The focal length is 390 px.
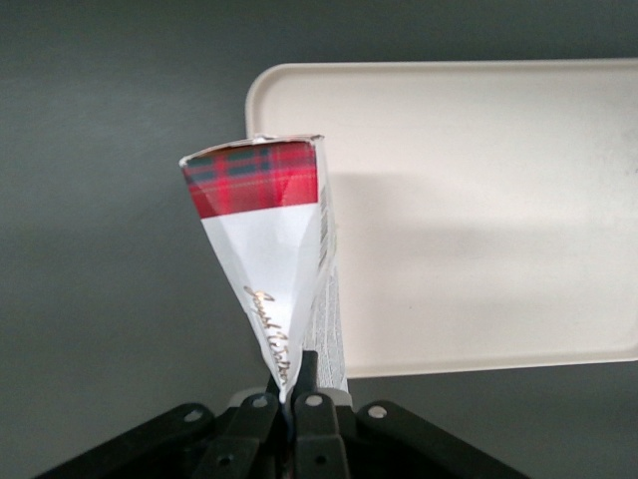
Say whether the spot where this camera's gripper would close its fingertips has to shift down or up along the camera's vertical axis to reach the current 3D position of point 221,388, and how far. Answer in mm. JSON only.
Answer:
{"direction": "down", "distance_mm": 80}

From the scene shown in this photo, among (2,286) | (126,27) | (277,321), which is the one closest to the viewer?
(277,321)

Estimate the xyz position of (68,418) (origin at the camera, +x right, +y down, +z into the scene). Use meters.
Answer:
(-0.232, 0.159, 0.352)

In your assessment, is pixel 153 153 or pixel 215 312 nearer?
pixel 153 153

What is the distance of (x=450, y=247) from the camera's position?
13.36 inches

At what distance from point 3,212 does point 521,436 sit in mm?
513

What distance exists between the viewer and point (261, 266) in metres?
0.126

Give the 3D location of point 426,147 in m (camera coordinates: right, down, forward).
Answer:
(0.087, -0.082, 0.323)

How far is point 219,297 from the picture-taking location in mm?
339

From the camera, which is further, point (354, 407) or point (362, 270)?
point (354, 407)

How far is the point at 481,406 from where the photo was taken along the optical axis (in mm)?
373

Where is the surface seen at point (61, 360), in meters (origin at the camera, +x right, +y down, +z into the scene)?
(-0.232, 0.103, 0.342)

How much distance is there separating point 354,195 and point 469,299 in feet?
0.465

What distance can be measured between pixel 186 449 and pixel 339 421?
4.3cm

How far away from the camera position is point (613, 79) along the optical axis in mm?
322

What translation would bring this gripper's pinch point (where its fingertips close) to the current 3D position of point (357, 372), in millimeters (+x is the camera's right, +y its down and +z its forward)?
(45, 65, 190)

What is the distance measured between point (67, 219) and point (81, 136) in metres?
0.069

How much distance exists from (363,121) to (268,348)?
238 millimetres

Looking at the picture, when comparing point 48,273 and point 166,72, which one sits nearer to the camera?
point 166,72

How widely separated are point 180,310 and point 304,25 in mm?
258

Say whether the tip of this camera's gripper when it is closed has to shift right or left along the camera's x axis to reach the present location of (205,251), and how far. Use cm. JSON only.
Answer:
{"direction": "left", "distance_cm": 8.7}

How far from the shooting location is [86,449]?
359 mm

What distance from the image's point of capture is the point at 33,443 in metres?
0.355

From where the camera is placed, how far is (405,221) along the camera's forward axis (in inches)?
13.10

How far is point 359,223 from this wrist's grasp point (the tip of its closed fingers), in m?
0.187

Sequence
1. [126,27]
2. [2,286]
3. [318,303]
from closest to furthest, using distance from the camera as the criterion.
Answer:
[318,303], [126,27], [2,286]

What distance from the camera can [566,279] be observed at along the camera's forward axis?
35.2 centimetres
